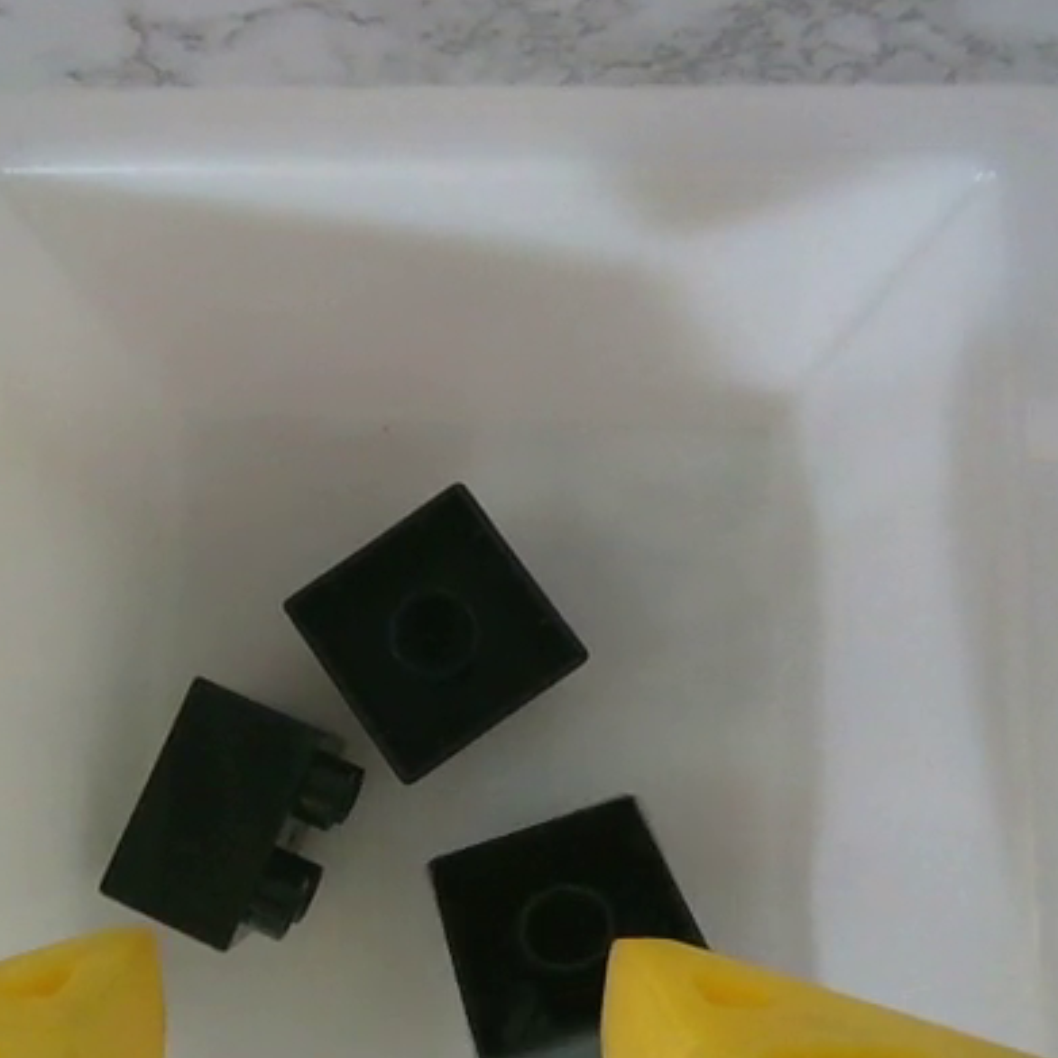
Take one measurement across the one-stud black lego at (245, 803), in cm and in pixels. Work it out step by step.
True size ≈ 3.2 cm
Opposite edges: (187, 932), (286, 716)
Size in the image = √((286 − 187)² + (932 − 716)²) = 238 px
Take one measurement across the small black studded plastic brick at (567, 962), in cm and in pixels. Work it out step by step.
True size ≈ 3.2 cm
Opposite edges: (461, 997), (695, 921)
Size in the image = √((695 − 461)² + (997 − 921)²) = 246 px
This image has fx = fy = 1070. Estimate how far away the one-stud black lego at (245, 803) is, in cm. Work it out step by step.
Depth = focal length × true size ÷ size in the image = 1070 × 3.2 ÷ 238 = 14.4 cm
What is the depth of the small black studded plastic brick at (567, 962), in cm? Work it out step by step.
Depth = focal length × true size ÷ size in the image = 1070 × 3.2 ÷ 246 = 13.9 cm
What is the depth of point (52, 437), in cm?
12.8
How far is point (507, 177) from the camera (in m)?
0.110
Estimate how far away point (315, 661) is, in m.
0.177
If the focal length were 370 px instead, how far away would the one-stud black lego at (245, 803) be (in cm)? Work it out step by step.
Depth = focal length × true size ÷ size in the image = 370 × 3.2 ÷ 238 = 5.0 cm
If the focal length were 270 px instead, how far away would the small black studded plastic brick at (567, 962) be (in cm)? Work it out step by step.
Depth = focal length × true size ÷ size in the image = 270 × 3.2 ÷ 246 = 3.5 cm
